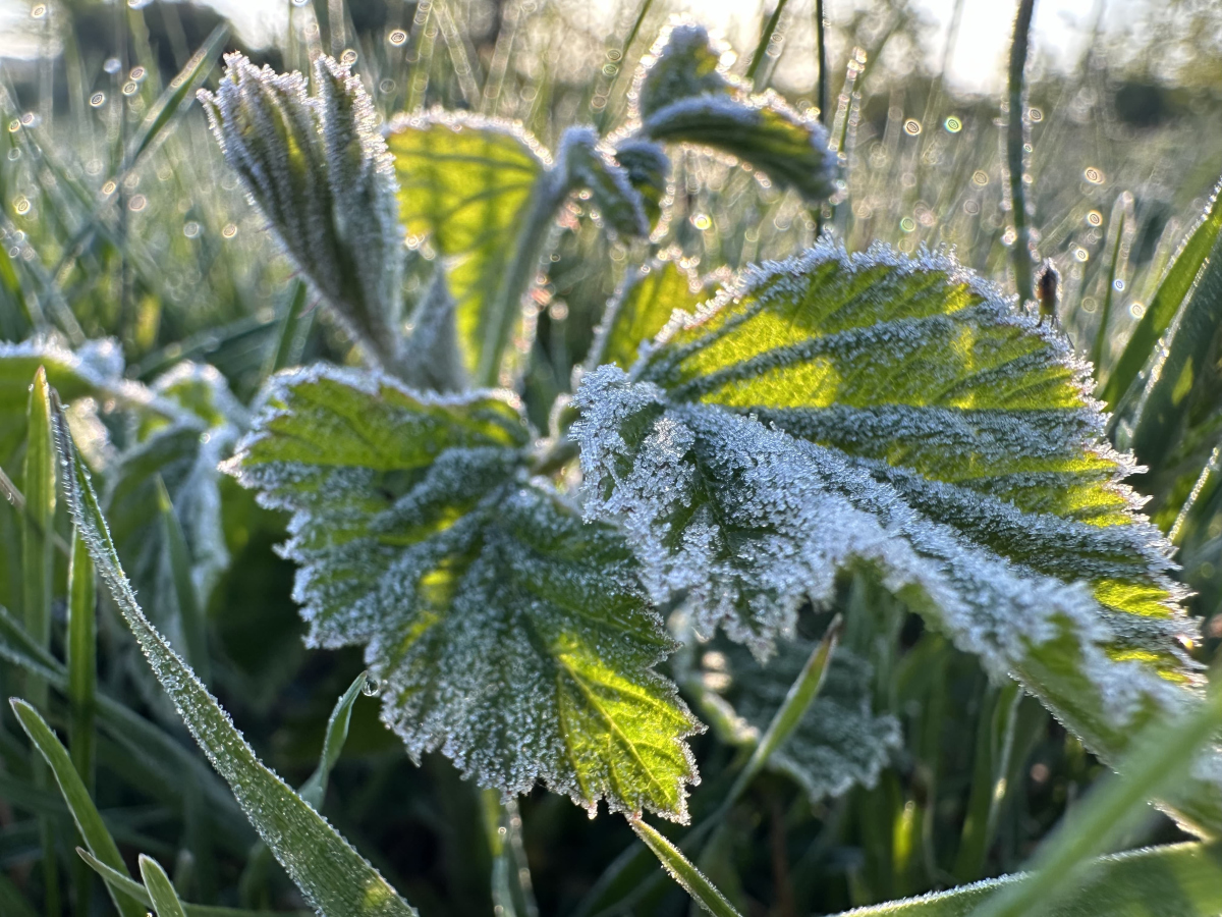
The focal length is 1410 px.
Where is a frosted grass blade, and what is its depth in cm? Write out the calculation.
Pixel: (332, 744)
Opposite edges: (310, 803), (360, 672)
Size in the image = √((360 − 310)² + (803 − 672)²) = 140 px
True size ≈ 1.1 cm
Distance = focal length × true size ÷ size in the image = 1410 × 1.1 ÷ 140 = 11.1 cm
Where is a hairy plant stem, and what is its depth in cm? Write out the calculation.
Pixel: (521, 271)
Opposite edges: (481, 384), (558, 169)
Size in the image = √((558 − 481)² + (384 − 169)²) = 228 px
True size ≈ 2.6 cm
Distance = focal length × true size ÷ size in the image = 1410 × 2.6 ÷ 228 = 16.1 cm
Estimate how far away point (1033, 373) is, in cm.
10.5
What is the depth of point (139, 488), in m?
0.152
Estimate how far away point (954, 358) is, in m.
0.108
